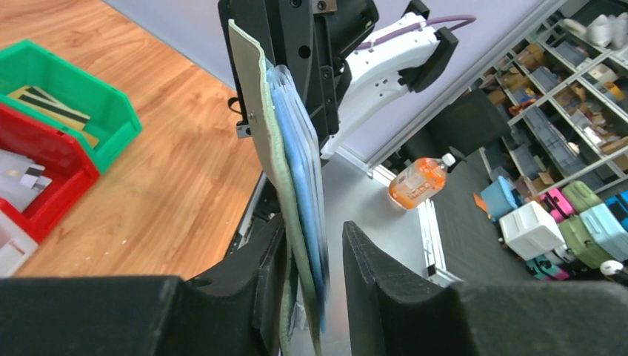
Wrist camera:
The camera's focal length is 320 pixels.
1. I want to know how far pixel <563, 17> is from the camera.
Looks like 491.4 cm.
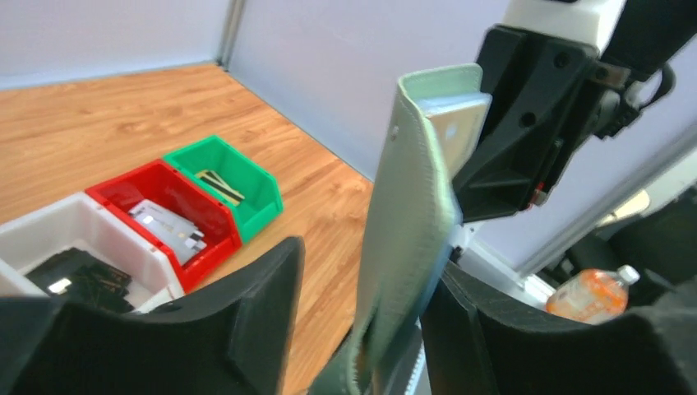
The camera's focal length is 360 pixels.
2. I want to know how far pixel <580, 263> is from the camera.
Looks like 212.1 cm.
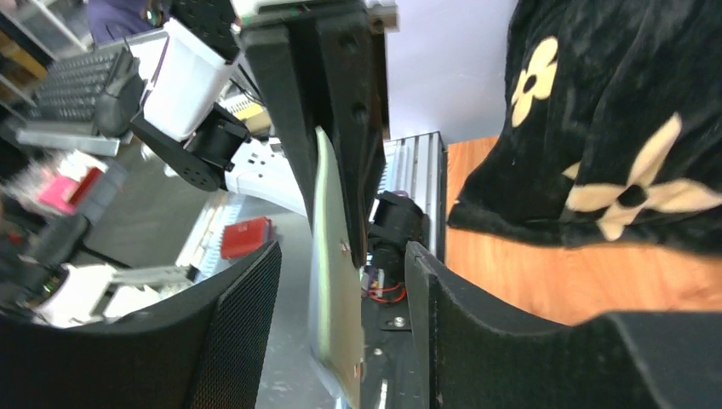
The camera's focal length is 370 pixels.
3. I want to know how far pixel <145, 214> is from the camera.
Looks like 271.2 cm.
